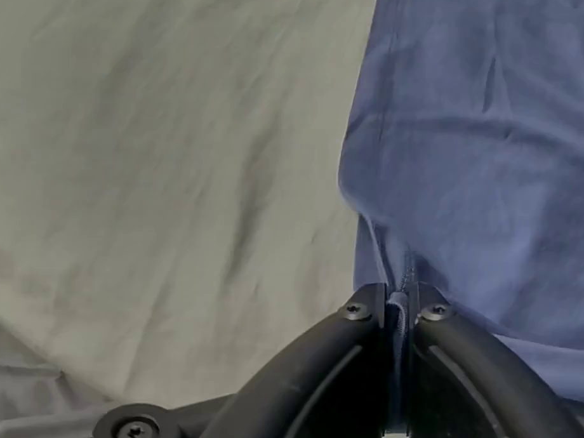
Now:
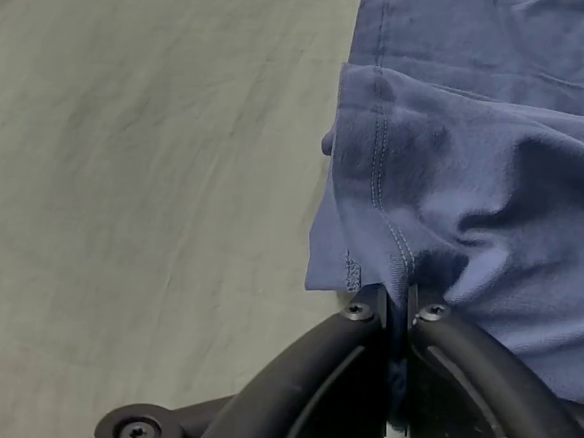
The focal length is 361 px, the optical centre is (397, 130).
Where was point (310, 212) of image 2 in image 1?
[356, 61]
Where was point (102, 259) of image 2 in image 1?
[188, 89]
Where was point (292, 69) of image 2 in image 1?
out of view
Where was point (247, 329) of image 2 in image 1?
[310, 125]
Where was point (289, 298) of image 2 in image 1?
[341, 107]
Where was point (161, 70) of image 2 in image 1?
out of view
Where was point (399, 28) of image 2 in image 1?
out of view
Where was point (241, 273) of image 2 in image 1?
[307, 92]
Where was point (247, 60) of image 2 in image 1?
out of view
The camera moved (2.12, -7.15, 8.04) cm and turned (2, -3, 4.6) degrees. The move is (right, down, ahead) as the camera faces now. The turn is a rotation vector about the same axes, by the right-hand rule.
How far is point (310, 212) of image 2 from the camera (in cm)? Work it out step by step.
Match in image 1: (356, 61)
Lens distortion: small
Without the rotation = (356, 61) rotated by (-2, 3, -4.6) degrees = (370, 77)
Parallax in y = 77 − 212 = -135 px
Pixels from centre = 77 − 130 = -53 px
Depth = (focal length × move down − pixels from centre × move ahead) / parallax = (361 × (-7.15) − (-53) × 8.04) / (-135) = (-2581.15 − (-426.12)) / (-135) = -2155.03 / (-135) = 16.0 cm
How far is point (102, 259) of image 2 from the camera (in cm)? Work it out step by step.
Match in image 1: (188, 89)
Lens distortion: too large to triangulate
Depth ≈ 13.0 cm
